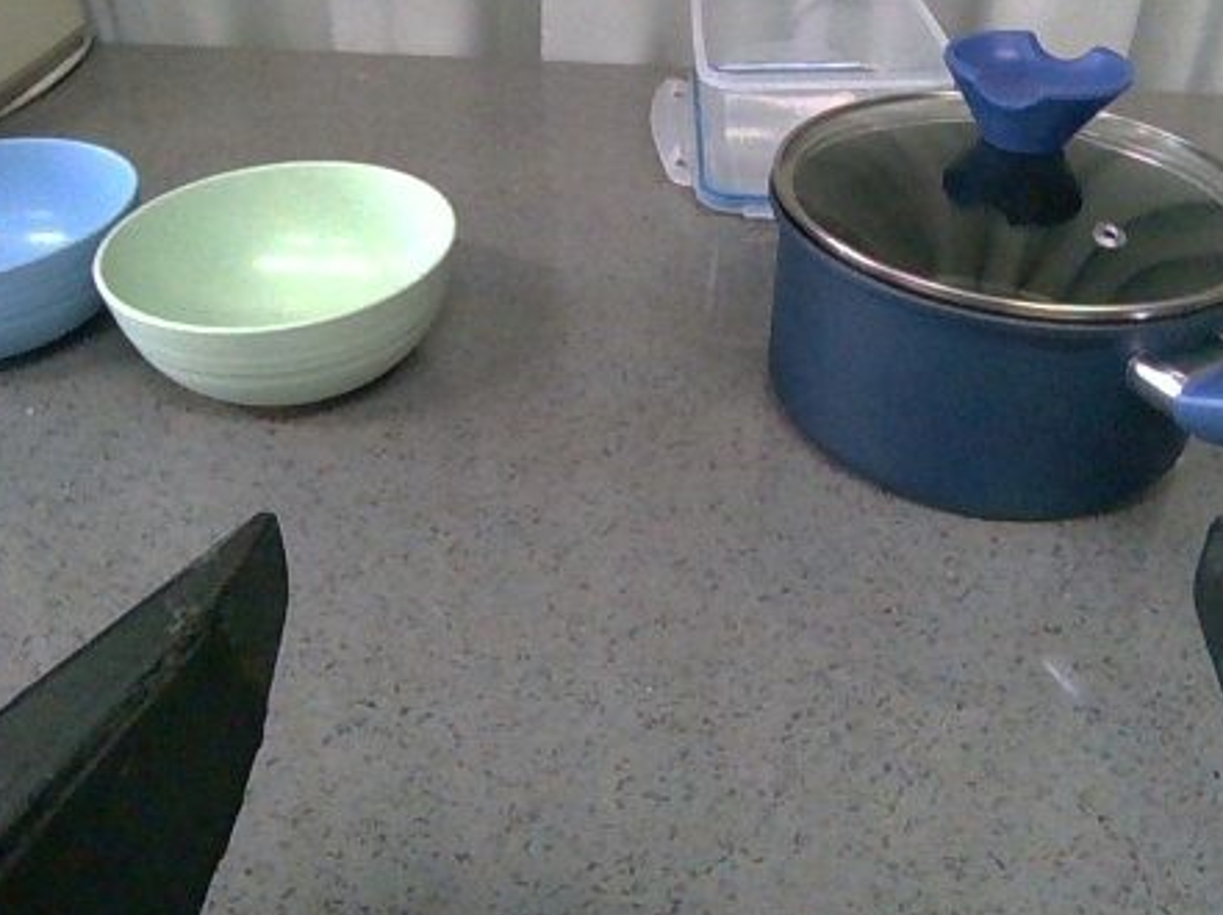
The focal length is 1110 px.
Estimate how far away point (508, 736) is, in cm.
30.2
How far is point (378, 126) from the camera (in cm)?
67.2
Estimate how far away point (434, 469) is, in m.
0.396
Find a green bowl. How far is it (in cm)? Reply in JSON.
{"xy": [275, 284], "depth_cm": 48.3}
